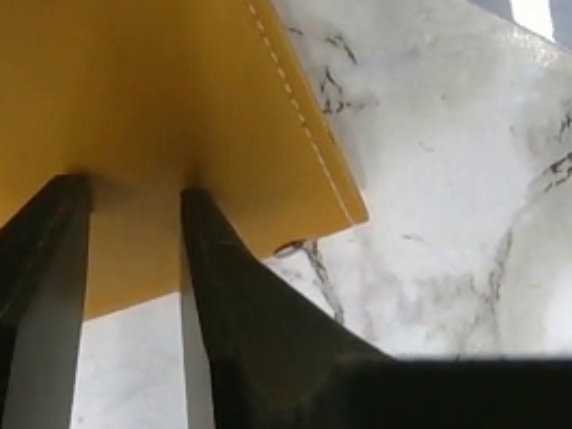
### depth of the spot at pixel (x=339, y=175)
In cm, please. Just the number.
16

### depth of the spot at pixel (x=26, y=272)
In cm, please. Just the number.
10

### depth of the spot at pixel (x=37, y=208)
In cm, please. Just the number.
13

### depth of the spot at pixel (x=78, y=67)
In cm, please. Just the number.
14

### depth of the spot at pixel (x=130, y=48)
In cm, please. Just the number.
14

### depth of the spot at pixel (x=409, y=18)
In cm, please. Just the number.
15

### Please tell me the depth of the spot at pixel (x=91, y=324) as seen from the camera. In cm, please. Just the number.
18

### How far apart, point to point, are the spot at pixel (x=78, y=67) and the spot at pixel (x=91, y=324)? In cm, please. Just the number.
6

